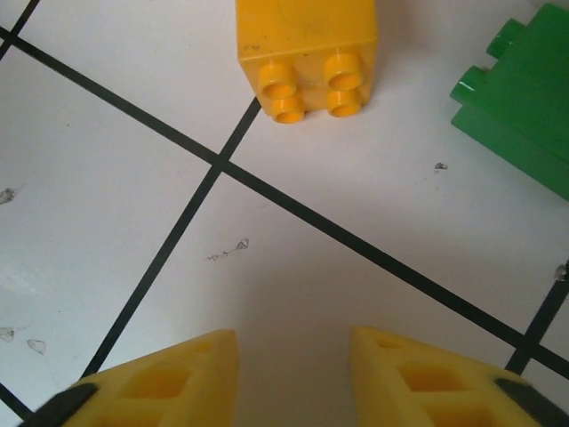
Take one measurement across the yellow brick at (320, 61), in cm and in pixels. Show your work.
Actual span: about 3.2 cm
Opposite edges: (239, 61), (374, 61)
Span in pixels = 374 - 239 = 135 px
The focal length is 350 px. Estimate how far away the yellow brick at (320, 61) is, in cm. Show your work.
Depth = focal length * actual span / span in pixels = 350 * 3.2 / 135 = 8.3 cm
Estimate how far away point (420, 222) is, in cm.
9.9
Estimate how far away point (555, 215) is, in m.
0.093
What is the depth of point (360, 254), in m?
0.100
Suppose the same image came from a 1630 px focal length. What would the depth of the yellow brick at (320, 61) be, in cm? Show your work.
Depth = focal length * actual span / span in pixels = 1630 * 3.2 / 135 = 38.6 cm
